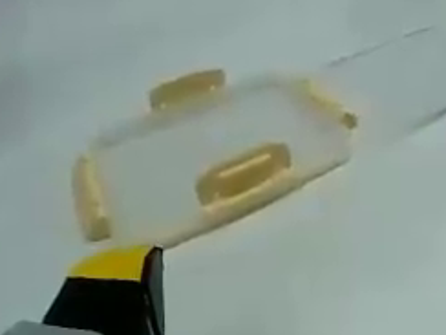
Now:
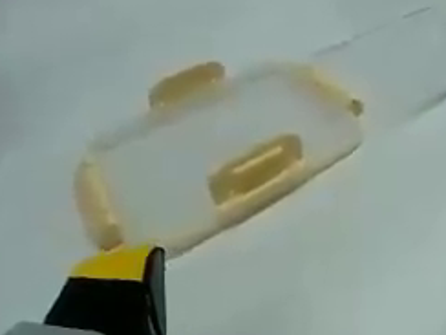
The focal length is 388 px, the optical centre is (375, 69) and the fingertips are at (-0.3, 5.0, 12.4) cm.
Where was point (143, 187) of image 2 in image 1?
[136, 185]
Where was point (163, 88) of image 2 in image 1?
[162, 92]
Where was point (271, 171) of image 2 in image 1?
[258, 177]
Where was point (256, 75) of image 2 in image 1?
[257, 85]
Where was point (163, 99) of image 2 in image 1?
[164, 102]
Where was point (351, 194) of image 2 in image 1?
[336, 205]
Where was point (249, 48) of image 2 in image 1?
[255, 56]
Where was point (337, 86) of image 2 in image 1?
[331, 100]
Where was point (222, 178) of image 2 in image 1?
[208, 181]
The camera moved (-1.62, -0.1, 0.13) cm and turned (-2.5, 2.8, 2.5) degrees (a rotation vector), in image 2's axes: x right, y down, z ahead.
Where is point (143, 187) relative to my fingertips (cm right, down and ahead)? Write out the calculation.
In image 1: (136, 185)
Lens distortion: too large to triangulate
Depth by eye ≈ 20.2 cm
Right of the camera ≈ -14.5 cm
Down from the camera ≈ 7.3 cm
From the fingertips = (right, down, depth) − fingertips = (-14.5, 7.3, 20.2) − (-0.3, 5.0, 12.4) = (-14.2, 2.3, 7.8) cm
Between the fingers? no
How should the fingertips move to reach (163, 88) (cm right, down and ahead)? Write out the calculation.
In image 1: (162, 92)
Lens distortion: large, but it mostly cancels out here
Corrected for the turn = (162, 92) rotated by (2.5, -2.8, -2.5) degrees = (138, 85)
Shift in x = 138 − 163 = -25 px
Pixels from centre = 138 − 375 = -237 px
Depth = (focal length × move right − pixels from centre × move ahead) / shift = (388 × (-1.62) − (-237) × 0.13) / (-25) = (-628.56 − (-30.81)) / (-25) = -597.75 / (-25) = 23.9 cm
Right of the camera ≈ -14.6 cm
Down from the camera ≈ 1.3 cm
From the fingertips = (right, down, depth) − fingertips = (-14.6, 1.3, 23.9) − (-0.3, 5.0, 12.4) = (-14.3, -3.7, 11.5) cm
Between the fingers? no
